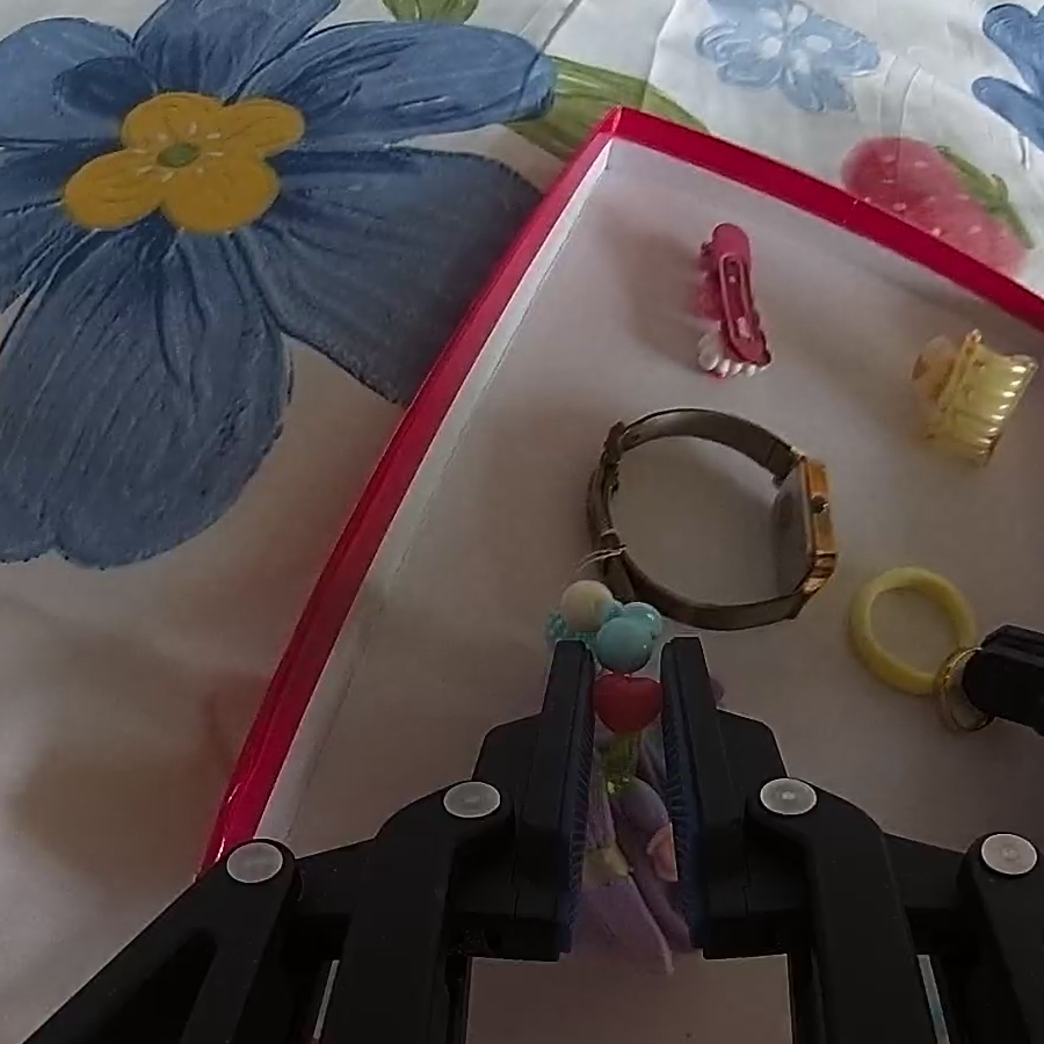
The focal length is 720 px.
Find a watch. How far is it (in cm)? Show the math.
Pixel: (804, 515)
Endpoints: (591, 531), (829, 505)
Apparent span = sqrt((829 - 591)^2 + (531 - 505)^2) = 239 px
Actual span ≈ 5.7 cm
Depth = focal length * actual span / apparent span = 720 * 5.7 / 239 = 17.2 cm
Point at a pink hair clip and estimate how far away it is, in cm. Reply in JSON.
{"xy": [733, 342], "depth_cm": 21.0}
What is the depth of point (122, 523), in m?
0.129
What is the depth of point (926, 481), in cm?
21.2
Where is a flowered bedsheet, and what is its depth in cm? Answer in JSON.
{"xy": [70, 316], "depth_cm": 14.7}
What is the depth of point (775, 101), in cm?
32.8
